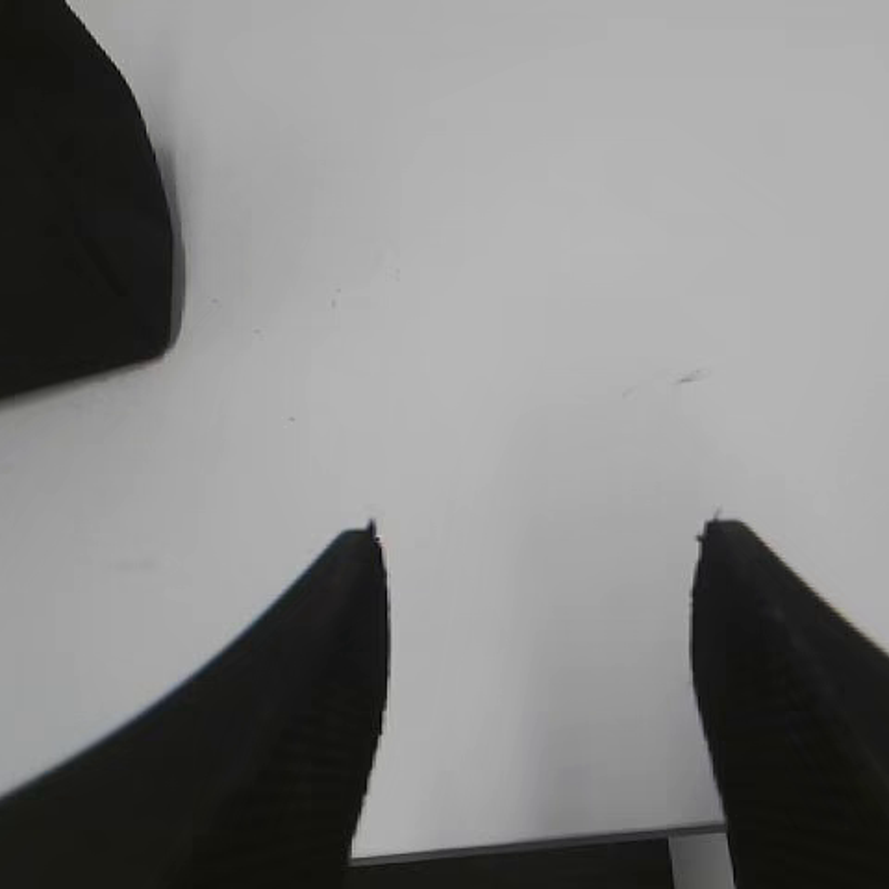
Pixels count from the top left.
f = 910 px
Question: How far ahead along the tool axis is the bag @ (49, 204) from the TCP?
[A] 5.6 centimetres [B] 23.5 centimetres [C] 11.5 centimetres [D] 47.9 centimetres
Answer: [B] 23.5 centimetres

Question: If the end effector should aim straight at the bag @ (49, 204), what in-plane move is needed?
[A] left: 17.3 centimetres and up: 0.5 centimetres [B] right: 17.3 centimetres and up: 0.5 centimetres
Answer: [A] left: 17.3 centimetres and up: 0.5 centimetres

